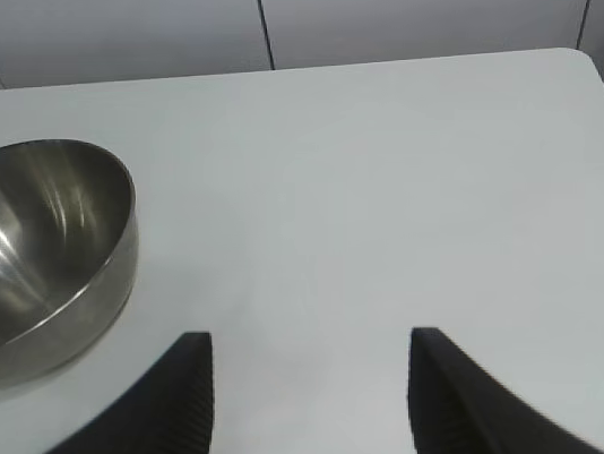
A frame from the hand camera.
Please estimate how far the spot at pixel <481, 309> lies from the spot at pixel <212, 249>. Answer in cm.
about 20.6 cm
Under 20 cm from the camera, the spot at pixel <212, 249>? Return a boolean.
false
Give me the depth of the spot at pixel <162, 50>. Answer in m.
about 0.722 m
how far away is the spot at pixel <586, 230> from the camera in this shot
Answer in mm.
about 443 mm
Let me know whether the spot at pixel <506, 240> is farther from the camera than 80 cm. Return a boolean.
false
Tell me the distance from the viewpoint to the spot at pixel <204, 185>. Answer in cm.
about 51.9 cm
